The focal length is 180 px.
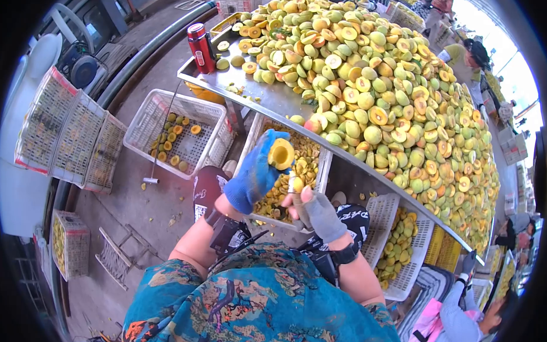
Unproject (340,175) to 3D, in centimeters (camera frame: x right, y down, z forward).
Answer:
(37.7, 2.4, 97.2)

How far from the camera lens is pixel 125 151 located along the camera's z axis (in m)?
0.895

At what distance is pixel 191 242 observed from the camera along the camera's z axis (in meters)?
0.314

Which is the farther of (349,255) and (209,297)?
(349,255)

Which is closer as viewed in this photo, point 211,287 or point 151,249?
point 211,287

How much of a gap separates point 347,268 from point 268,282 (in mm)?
174

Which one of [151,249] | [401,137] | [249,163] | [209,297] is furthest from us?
[151,249]

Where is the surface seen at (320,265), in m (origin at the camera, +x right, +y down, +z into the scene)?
(0.089, 0.180, 0.305)

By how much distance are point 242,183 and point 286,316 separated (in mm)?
223

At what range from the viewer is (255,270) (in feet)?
0.879

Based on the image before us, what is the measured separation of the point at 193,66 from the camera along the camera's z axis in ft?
2.055

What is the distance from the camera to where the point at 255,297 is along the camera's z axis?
21.1cm

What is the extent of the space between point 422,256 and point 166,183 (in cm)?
146.0

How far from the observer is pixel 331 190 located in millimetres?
965

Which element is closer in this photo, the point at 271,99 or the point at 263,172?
the point at 263,172

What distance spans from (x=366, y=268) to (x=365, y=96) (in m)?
0.495

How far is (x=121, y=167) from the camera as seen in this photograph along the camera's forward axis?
88.2cm

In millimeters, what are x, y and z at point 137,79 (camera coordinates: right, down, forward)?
(-1085, -733, 993)

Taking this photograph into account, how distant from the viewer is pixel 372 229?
775 millimetres

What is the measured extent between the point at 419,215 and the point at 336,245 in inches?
34.09

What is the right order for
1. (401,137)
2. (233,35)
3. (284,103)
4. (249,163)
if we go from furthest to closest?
(233,35), (284,103), (401,137), (249,163)

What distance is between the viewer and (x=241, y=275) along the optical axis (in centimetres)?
24.7

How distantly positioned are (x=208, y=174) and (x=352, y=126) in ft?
1.528
